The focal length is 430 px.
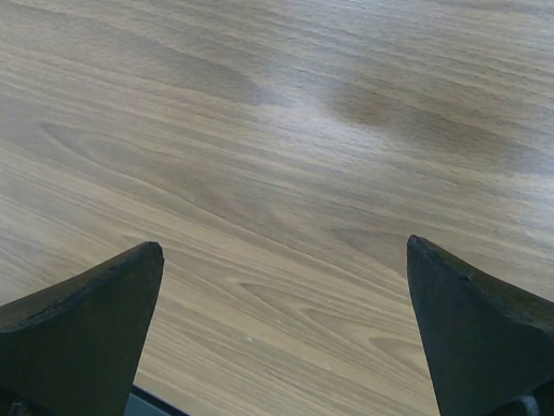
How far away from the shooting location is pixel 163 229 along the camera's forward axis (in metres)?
0.293

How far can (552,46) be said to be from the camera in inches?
5.92

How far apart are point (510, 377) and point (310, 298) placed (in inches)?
7.49

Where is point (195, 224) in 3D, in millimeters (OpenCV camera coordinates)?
(-52, 11, 277)

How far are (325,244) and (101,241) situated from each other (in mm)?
186

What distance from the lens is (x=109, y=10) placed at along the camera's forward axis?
230mm

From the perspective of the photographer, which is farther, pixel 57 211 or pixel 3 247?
pixel 3 247

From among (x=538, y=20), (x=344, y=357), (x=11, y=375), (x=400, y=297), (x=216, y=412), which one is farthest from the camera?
(x=216, y=412)

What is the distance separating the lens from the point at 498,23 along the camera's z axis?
154mm

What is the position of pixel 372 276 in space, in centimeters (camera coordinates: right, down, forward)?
(5.3, 3.8, 23.5)

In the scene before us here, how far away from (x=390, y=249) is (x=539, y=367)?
15.7cm

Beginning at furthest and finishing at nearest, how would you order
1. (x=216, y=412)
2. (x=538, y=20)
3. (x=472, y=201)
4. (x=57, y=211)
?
(x=216, y=412)
(x=57, y=211)
(x=472, y=201)
(x=538, y=20)

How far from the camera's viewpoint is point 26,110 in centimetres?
29.9

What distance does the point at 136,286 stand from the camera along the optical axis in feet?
0.417

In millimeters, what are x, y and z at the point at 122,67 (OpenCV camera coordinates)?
(-88, -81, 244)

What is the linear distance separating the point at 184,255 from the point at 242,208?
0.224 ft

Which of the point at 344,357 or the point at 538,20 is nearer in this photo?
the point at 538,20

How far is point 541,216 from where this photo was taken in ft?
0.590

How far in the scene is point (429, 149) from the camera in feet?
0.619

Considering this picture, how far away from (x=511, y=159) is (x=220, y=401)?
301 millimetres

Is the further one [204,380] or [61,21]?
[204,380]

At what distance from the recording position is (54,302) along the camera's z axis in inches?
3.64

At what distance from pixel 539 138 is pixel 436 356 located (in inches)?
4.18
